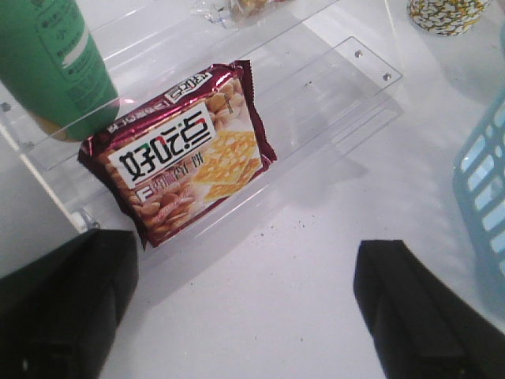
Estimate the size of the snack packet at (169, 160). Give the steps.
True span ≈ 13.3 cm
Opposite edges: (115, 196), (254, 107)
Span in pixels = √((254 - 115)² + (196 - 107)²) = 165 px
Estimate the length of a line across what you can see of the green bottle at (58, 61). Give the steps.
True span ≈ 6.1 cm
Opposite edges: (6, 85), (95, 45)
Span in pixels = √((95 - 6)² + (85 - 45)²) = 98 px
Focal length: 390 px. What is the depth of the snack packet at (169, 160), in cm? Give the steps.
Distance from the camera = focal length · true span / span in pixels = 390 · 13.3 / 165 = 31.4 cm
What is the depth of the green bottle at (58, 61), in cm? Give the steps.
Distance from the camera = focal length · true span / span in pixels = 390 · 6.1 / 98 = 24.3 cm
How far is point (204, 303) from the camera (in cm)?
33.9
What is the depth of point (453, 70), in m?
0.453
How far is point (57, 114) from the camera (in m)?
0.268
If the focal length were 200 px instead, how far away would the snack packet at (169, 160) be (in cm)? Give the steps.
Distance from the camera = focal length · true span / span in pixels = 200 · 13.3 / 165 = 16.1 cm
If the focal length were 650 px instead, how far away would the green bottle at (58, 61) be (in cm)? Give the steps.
Distance from the camera = focal length · true span / span in pixels = 650 · 6.1 / 98 = 40.5 cm
